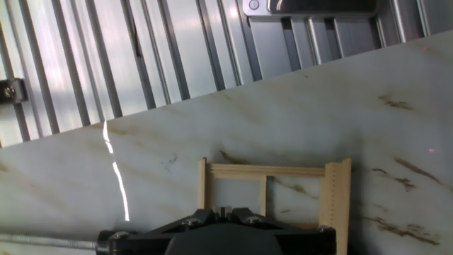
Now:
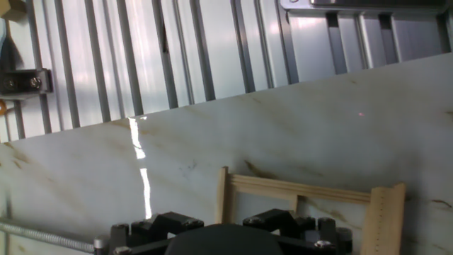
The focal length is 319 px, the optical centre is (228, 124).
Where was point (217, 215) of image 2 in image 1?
[200, 201]
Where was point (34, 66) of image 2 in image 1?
[5, 77]
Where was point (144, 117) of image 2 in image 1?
[124, 119]
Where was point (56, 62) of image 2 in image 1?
[28, 71]
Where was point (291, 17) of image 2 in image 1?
[251, 22]
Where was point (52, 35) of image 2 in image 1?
[22, 44]
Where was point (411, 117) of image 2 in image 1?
[354, 103]
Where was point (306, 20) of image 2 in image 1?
[264, 24]
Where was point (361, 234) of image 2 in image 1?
[321, 202]
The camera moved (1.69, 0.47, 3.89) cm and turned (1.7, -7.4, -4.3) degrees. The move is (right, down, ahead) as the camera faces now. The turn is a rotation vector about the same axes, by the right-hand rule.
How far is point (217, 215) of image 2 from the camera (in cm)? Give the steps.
In image 1: (200, 201)
Lens distortion: small
Corrected for the turn = (200, 201) rotated by (-1.7, 7.4, 4.3) degrees = (235, 210)
Parallax in x = 235 - 217 = 18 px
Pixels from centre = 235 - 228 = 7 px
Depth = (focal length * move right - pixels from centre * move ahead) / parallax = (319 * 1.69 - 7 * 3.89) / 18 = (539.11 - 27.23) / 18 = 511.88 / 18 = 28.4 cm
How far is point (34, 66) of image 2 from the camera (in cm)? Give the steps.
In image 1: (5, 77)
Lens distortion: small
Corrected for the turn = (5, 77) rotated by (-1.7, 7.4, 4.3) degrees = (66, 76)
Parallax in x = 66 - 34 = 32 px
Pixels from centre = 66 - 228 = -162 px
Depth = (focal length * move right - pixels from centre * move ahead) / parallax = (319 * 1.69 - (-162) * 3.89) / 32 = (539.11 - (-630.18)) / 32 = 1169.29 / 32 = 36.5 cm
